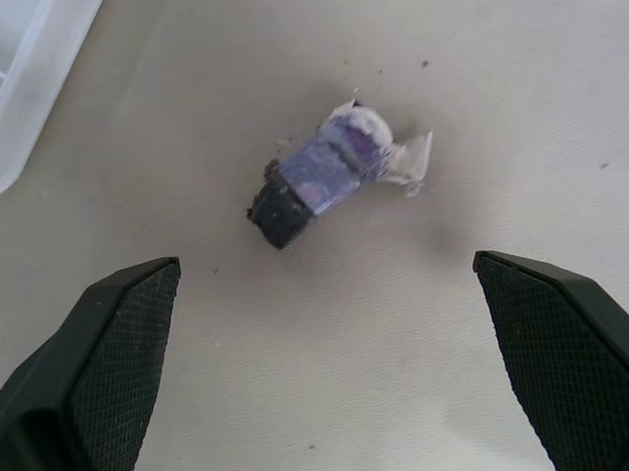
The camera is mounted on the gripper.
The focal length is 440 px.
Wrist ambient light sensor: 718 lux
What's the range from the camera to the surface at (97, 157)? Use m.
0.116
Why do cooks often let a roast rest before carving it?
Resting lets the meat hold on to more of its juices when it is sliced.
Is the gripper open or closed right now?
It's open.
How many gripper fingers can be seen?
Two.
Estimate depth: the surface at (95, 176). Use m.
0.116
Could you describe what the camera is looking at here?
A small, worn object with a purple wrapping, a black end and torn whitish bits lies on a pale, plain surface dotted with dark specks. Two dark, textured gripper fingers reach in from the lower left and lower right. Part of a white, plastic-looking item shows in the upper left corner.
please estimate depth for the small dark stub located at (322, 174)
Use m.
0.101
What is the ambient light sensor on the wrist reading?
The wrist ambient light sensor reads 718 lux.
